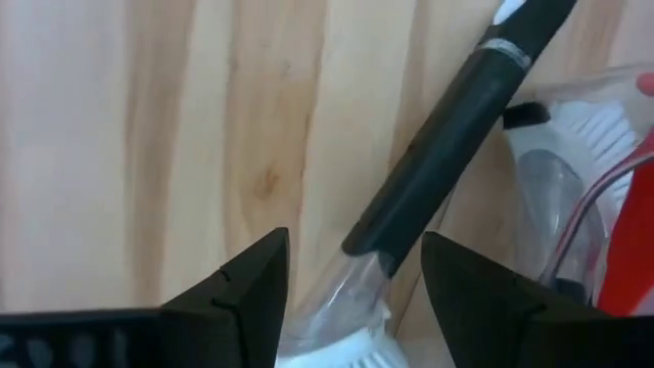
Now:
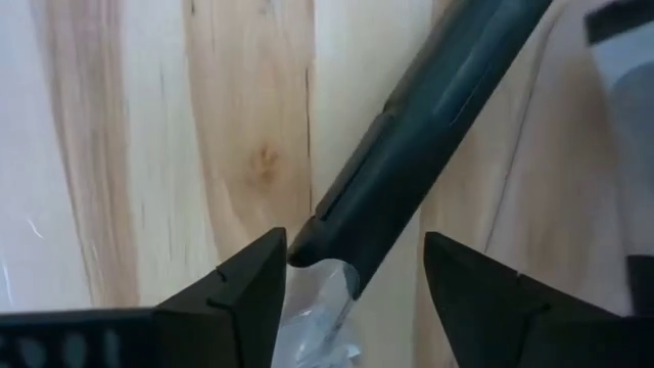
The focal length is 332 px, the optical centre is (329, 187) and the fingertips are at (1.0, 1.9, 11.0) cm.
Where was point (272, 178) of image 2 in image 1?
[272, 192]
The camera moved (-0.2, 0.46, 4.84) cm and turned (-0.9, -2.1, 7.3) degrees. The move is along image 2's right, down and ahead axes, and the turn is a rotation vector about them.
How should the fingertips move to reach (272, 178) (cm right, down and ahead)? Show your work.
Same point in image 1: (272, 192)
Lens distortion: small, but there's too little parallax to triangulate reliably
Depth by eye: about 14.0 cm
Right of the camera = (x - centre x) * depth / focal length = (272 - 329) * 14.0 / 332 = -2.4 cm
Down from the camera = (y - centre y) * depth / focal length = (178 - 187) * 14.0 / 332 = -0.4 cm
Offset = (right, down, depth) - fingertips = (-2.4, -0.4, 14.0) - (1.0, 1.9, 11.0) = (-3.4, -2.3, 3.0) cm
Is that point where the fingertips would close? no
